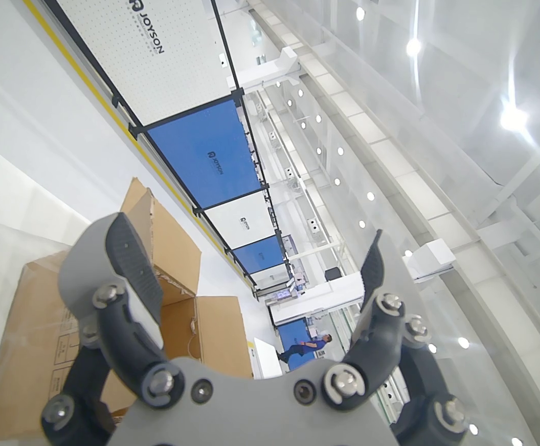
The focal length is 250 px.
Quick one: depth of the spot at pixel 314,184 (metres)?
From where the picture was taken, the spot at pixel 314,184 is about 8.314 m away.

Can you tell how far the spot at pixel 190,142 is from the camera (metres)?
Seen from the camera, the spot at pixel 190,142 lies at a depth of 2.701 m.

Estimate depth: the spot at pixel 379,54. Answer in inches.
The spot at pixel 379,54 sits 227.6 in from the camera.

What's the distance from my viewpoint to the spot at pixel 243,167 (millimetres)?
From the viewpoint of this photo, the spot at pixel 243,167 is 3241 mm away.

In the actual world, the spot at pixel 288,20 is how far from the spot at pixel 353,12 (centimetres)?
The distance of the spot at pixel 288,20 from the spot at pixel 353,12 is about 240.4 cm.

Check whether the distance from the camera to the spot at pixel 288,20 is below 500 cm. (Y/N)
N

